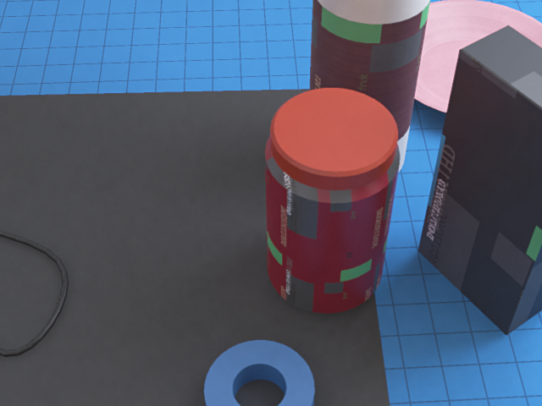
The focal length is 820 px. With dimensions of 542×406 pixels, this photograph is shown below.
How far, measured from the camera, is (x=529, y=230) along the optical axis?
46.0 centimetres

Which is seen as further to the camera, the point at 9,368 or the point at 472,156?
the point at 9,368

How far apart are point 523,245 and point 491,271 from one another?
43 millimetres

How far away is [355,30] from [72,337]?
0.265 metres

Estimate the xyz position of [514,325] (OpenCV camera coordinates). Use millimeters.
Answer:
(157, 79, 524)

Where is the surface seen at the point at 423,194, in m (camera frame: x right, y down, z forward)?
(0.114, -0.007, 0.611)

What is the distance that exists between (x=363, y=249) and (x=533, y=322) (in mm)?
135

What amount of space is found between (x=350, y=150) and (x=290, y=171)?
1.36 inches

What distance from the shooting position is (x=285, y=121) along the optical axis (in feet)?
1.532

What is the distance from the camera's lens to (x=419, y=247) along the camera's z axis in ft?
1.872

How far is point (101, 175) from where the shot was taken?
24.63 inches

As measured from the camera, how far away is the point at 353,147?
45.3cm

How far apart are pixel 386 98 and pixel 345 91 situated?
0.075m

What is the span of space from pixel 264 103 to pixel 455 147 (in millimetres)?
230

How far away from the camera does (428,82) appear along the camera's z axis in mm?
689

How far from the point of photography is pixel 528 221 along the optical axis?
45.8 centimetres

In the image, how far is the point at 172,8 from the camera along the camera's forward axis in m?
0.766

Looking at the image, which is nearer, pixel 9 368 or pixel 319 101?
pixel 319 101

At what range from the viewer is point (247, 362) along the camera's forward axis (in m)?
0.496

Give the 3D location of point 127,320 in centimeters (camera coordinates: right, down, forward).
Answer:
(-9.4, 7.7, 54.0)
